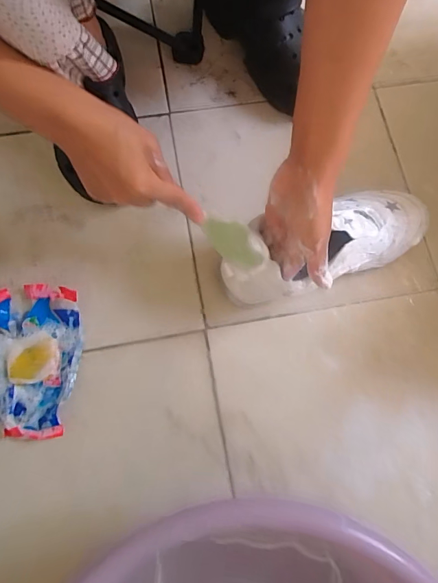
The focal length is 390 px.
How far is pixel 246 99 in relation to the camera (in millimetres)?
533

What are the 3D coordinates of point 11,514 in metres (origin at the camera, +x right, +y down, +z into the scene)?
(-0.217, 0.231, 0.428)

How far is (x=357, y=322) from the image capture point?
1.589 ft

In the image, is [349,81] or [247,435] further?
[247,435]

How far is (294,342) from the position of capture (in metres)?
0.475

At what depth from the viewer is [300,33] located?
0.472 meters

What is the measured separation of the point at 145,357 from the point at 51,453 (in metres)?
0.144

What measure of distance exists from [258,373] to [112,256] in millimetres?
226

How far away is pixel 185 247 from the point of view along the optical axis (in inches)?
19.21

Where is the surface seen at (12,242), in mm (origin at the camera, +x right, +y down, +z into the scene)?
(-257, -62, 477)

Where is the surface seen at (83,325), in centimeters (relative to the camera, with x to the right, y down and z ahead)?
(-15.9, 3.8, 46.0)

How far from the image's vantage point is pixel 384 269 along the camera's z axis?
19.38 inches

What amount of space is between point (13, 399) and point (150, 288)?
0.191m

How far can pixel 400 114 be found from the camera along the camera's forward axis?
55.3 centimetres

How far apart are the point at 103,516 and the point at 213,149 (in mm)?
446

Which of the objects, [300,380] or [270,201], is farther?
[300,380]

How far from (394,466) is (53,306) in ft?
1.406

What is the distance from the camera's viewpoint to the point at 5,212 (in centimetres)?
48.5

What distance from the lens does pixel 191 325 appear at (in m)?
0.470

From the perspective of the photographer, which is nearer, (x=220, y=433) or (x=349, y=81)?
(x=349, y=81)

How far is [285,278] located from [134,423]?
234 mm

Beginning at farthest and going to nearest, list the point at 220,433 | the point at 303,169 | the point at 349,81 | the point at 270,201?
the point at 220,433 → the point at 270,201 → the point at 303,169 → the point at 349,81

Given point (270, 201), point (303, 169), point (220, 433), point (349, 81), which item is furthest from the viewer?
point (220, 433)
